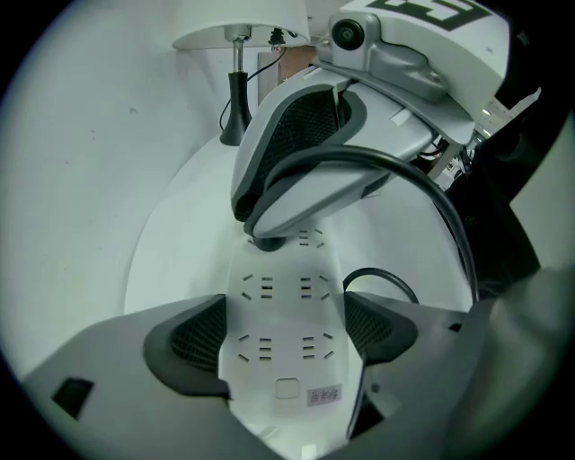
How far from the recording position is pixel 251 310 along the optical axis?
0.092 metres

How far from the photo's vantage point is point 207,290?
0.111 meters

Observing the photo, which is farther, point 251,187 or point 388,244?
point 388,244

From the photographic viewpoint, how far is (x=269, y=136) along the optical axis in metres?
0.069

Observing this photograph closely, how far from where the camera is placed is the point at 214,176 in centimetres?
19.4

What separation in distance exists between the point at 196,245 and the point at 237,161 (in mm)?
112

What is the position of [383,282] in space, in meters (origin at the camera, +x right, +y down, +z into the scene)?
(0.115, 0.063, 0.139)

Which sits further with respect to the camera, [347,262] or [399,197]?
[399,197]

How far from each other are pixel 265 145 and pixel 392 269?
19.7 centimetres

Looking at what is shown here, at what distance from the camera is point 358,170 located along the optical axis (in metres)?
0.050

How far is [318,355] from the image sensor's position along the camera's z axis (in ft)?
0.262

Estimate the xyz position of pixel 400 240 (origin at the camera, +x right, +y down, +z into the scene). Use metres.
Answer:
(0.175, 0.015, 0.176)

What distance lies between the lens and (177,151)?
0.593ft

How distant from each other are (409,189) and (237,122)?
0.410m

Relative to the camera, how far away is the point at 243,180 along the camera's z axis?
6.6cm

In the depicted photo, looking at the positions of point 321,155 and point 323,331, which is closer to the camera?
point 321,155

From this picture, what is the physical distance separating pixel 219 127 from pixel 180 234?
12.49 inches
